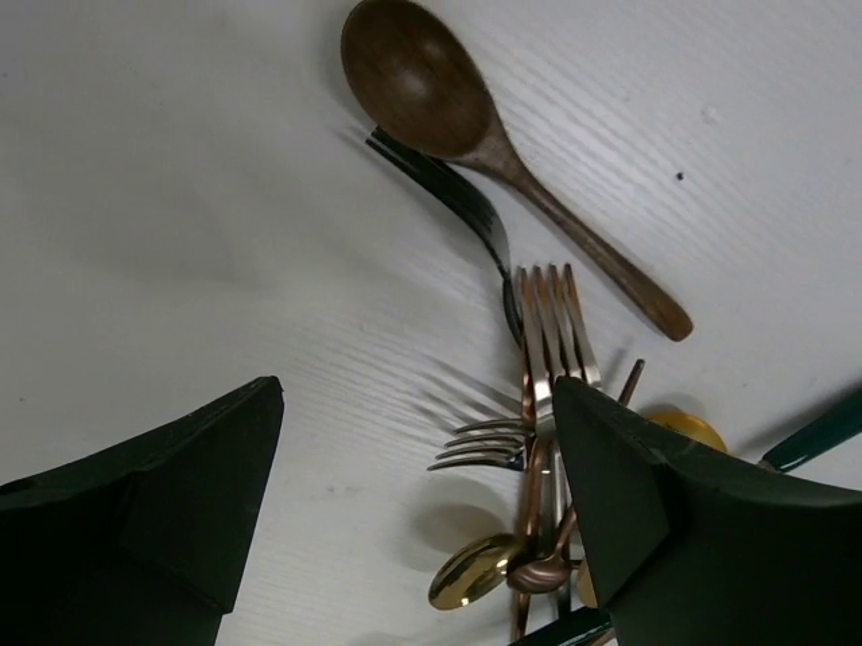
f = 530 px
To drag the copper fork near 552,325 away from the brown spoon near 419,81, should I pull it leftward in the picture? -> no
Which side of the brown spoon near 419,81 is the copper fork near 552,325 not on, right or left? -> left
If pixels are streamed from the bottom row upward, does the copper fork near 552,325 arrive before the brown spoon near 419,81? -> yes
